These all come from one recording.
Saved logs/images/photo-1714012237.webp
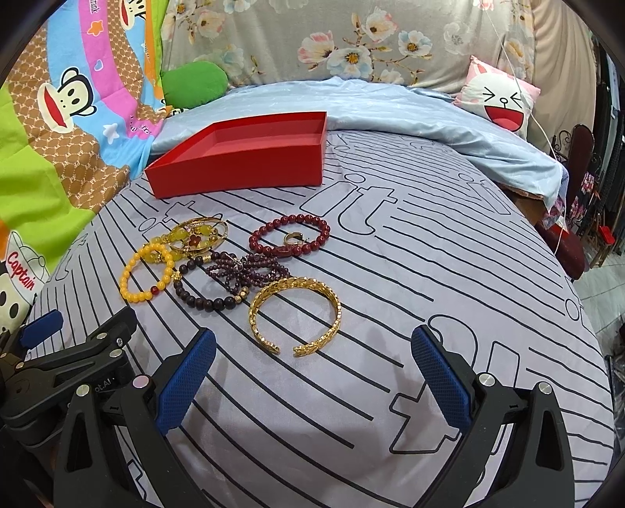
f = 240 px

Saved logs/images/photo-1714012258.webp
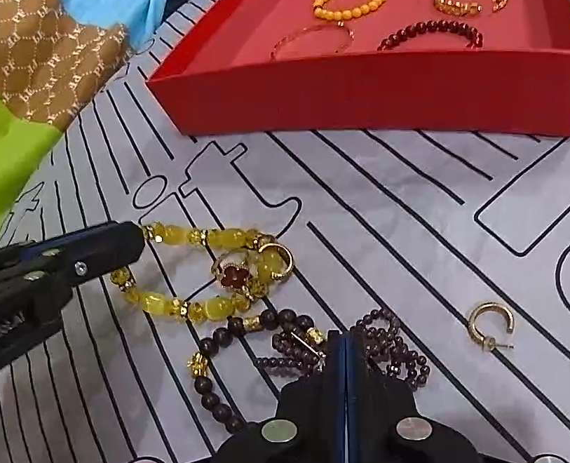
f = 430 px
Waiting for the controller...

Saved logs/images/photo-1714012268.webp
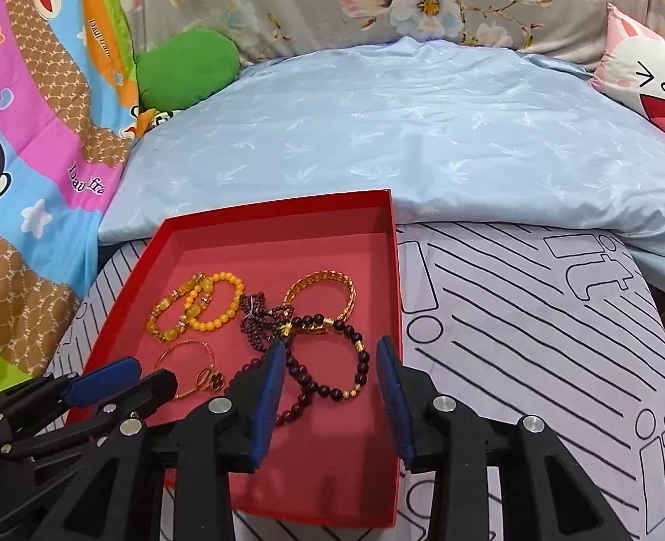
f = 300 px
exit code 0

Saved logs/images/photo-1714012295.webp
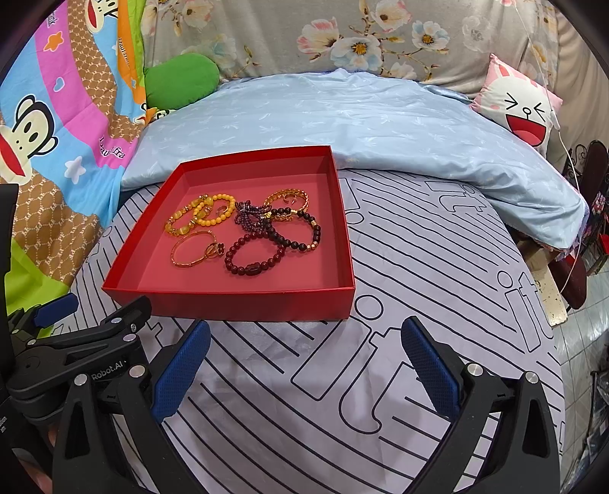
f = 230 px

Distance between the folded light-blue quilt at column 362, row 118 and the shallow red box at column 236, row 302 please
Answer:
451 millimetres
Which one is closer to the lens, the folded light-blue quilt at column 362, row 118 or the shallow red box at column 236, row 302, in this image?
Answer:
the shallow red box
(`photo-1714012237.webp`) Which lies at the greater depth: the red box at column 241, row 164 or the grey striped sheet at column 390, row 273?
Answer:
the red box
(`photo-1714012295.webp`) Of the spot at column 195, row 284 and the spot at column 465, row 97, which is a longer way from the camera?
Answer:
the spot at column 465, row 97
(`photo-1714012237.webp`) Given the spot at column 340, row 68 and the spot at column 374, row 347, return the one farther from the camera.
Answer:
the spot at column 340, row 68
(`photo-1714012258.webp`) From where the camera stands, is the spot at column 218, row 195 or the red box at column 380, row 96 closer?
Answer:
the red box at column 380, row 96
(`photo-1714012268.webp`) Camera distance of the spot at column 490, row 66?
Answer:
560 millimetres
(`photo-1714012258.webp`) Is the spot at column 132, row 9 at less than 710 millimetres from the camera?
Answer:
yes
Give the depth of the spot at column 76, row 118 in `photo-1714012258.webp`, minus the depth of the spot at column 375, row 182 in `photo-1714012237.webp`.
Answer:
107 millimetres
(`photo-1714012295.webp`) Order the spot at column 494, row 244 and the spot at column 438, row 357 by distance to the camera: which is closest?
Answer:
the spot at column 438, row 357
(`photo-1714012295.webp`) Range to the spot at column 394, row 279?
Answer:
217 millimetres
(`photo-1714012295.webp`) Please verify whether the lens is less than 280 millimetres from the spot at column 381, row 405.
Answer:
yes
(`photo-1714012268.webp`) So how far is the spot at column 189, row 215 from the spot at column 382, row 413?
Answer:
256 millimetres
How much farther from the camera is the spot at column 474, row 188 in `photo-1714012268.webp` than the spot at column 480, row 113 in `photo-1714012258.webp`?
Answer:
70 millimetres
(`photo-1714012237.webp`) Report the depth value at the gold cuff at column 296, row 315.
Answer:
156 millimetres
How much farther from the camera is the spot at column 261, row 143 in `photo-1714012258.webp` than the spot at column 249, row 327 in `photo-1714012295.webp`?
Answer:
55 millimetres
